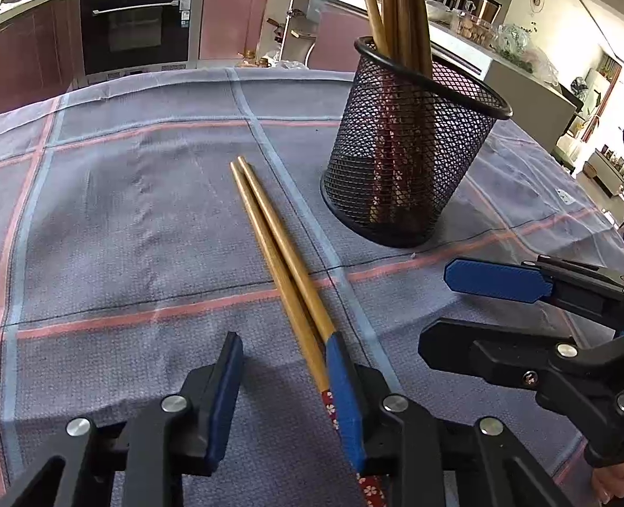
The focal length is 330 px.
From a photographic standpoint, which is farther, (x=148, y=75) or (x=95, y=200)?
(x=148, y=75)

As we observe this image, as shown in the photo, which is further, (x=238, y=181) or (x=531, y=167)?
(x=531, y=167)

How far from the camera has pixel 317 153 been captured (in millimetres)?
226

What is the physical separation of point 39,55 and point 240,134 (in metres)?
1.69

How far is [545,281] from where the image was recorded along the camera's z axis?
0.13 meters

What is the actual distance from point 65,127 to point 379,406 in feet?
0.91

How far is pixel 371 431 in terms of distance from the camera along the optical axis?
0.233ft

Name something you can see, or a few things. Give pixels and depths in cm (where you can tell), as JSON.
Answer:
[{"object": "black mesh holder", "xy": [407, 158]}, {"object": "checked cloth", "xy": [96, 237], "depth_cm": 13.7}]

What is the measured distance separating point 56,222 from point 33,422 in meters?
0.11

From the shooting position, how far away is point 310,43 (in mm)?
1371

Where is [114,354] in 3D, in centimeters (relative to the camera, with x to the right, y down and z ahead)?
(-7.8, 4.0, 10.7)

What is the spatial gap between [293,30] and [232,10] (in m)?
0.72

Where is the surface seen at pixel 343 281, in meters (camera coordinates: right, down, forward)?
(0.015, 0.013, 0.159)

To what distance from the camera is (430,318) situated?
15.6 cm

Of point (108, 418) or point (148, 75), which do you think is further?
point (148, 75)

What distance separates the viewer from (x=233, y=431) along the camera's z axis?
103mm

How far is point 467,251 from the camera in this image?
0.20m

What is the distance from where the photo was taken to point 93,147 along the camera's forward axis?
0.584 ft
